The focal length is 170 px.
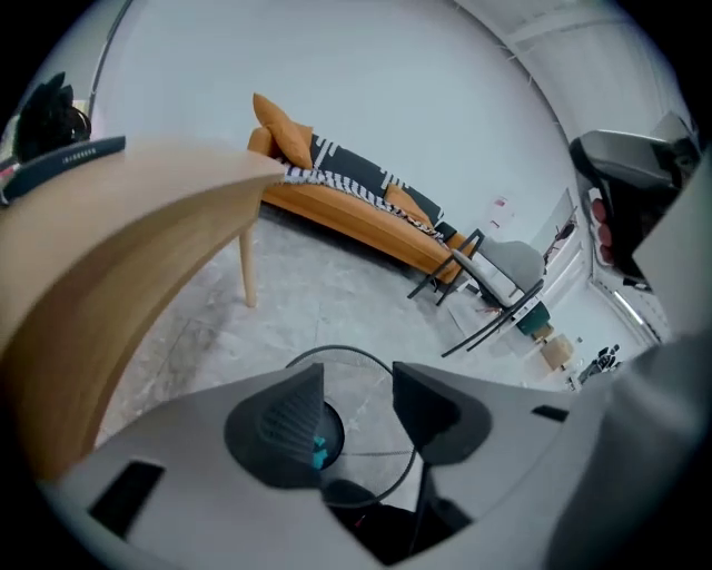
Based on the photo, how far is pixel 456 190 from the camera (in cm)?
144.0

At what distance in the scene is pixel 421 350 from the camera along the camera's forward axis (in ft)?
2.50

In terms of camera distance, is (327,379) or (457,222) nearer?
(327,379)

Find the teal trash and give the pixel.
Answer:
(323, 453)

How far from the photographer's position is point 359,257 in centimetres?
120.9

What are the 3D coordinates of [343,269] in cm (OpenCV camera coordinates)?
(-8.3, -7.2, 98.1)

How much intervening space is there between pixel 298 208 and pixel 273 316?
65.0 centimetres

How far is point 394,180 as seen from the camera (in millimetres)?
1343

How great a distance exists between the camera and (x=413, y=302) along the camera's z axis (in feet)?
3.58

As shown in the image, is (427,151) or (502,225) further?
(502,225)

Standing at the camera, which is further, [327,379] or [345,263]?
[345,263]

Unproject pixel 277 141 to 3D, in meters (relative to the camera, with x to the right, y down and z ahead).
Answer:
(-0.430, -0.759, 0.698)

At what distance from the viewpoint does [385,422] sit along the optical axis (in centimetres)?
42.6

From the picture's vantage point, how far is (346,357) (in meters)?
0.55

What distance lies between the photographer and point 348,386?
0.48 metres

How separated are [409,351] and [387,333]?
0.14 m

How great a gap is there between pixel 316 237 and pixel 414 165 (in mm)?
1117

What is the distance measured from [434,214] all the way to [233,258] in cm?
167.8
